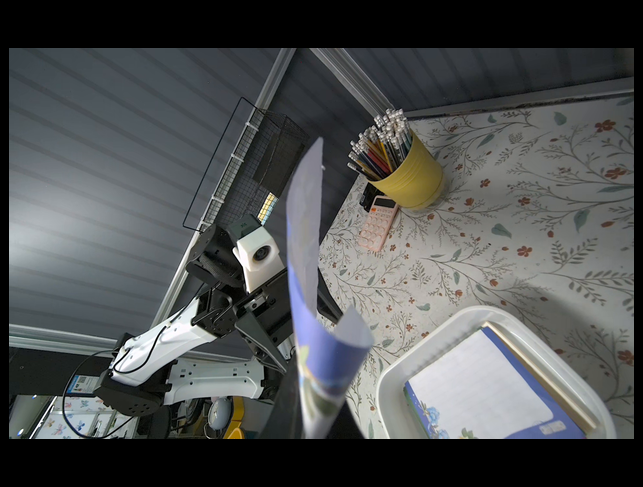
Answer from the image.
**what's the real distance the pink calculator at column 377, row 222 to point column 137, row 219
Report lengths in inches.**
~25.2 inches

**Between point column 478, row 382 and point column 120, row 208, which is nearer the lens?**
point column 478, row 382

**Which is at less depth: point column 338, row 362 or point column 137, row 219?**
point column 338, row 362

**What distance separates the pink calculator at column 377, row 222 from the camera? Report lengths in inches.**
~23.1 inches

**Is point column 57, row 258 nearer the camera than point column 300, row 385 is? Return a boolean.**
false

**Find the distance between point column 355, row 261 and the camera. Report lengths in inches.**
~24.5 inches

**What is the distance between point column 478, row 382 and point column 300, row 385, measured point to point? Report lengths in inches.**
~14.9 inches

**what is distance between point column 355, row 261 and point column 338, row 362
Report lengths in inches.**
~22.2 inches

